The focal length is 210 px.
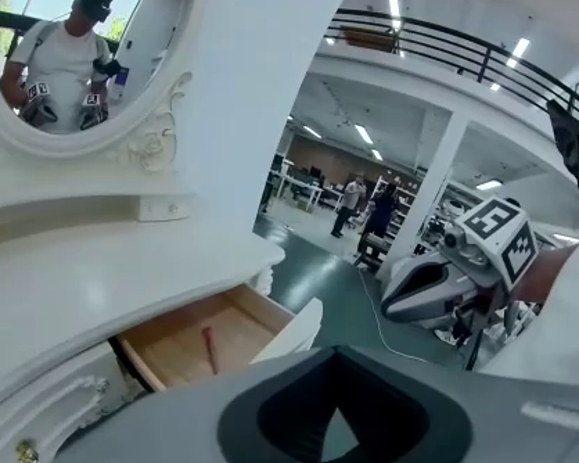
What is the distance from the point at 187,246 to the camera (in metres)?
0.526

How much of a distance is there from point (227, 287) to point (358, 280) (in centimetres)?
246.0

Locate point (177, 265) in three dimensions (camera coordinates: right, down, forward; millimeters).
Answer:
(-246, 70, 442)

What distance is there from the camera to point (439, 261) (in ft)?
0.685

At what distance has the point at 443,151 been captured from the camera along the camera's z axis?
2.138 m

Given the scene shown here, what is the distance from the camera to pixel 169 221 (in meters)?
0.613

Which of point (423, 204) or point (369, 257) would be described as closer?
point (423, 204)

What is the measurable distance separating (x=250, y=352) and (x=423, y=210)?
274.8 cm

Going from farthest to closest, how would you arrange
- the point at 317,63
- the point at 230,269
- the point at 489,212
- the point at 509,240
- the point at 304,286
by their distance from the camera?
1. the point at 317,63
2. the point at 304,286
3. the point at 230,269
4. the point at 489,212
5. the point at 509,240

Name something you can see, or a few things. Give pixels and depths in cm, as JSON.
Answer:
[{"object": "stick", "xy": [209, 347], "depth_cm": 42.8}]

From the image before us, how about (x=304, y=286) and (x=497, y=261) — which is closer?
(x=497, y=261)

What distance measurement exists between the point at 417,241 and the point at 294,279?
1.815 metres

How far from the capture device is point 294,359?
8.6 centimetres

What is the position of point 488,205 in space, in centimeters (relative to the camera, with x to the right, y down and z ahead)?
(24.4, -3.9, 19.0)

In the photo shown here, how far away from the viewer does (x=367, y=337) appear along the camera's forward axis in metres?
1.608

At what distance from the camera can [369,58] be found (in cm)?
231.3

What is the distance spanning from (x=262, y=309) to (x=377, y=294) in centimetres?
233.7

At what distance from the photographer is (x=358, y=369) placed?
2.96 inches
